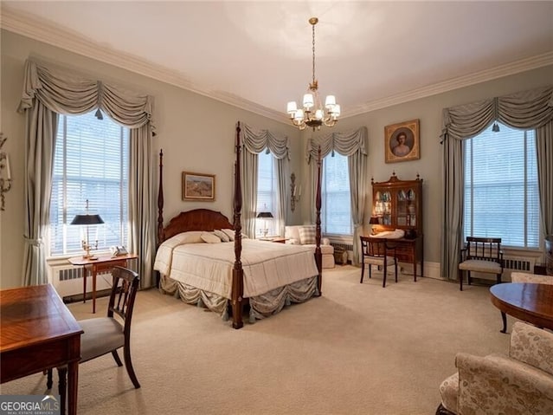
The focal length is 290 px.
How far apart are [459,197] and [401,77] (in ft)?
7.66

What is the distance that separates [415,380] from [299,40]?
3.97 metres

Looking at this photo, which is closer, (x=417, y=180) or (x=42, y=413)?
(x=42, y=413)

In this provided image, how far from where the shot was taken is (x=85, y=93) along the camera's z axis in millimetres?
3904

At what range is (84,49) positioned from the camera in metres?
3.97

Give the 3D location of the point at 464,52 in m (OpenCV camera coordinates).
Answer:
(2.71, -2.24, 4.16)

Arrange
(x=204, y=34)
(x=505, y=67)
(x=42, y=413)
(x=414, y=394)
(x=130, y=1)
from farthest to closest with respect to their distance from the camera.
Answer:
(x=505, y=67)
(x=204, y=34)
(x=130, y=1)
(x=414, y=394)
(x=42, y=413)

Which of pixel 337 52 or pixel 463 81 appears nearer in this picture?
pixel 337 52

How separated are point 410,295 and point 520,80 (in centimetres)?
379

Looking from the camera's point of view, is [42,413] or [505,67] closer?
[42,413]

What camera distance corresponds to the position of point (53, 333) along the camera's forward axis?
131 centimetres

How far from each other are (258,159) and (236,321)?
3.95m

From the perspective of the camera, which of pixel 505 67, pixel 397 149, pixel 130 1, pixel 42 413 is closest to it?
pixel 42 413

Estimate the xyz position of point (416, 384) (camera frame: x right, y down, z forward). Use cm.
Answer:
(107, 135, 220)

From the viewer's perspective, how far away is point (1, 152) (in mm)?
3411

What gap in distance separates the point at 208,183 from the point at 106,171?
5.58 ft

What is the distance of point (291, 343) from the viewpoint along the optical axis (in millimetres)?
2853

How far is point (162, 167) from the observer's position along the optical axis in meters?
4.82

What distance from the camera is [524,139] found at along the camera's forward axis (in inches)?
180

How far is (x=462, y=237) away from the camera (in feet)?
16.5

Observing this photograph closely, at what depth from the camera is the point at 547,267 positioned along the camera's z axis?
3601 mm

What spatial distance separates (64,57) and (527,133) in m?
6.87

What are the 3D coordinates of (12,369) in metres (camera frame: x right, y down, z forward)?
(-1.09, 0.67, 1.19)
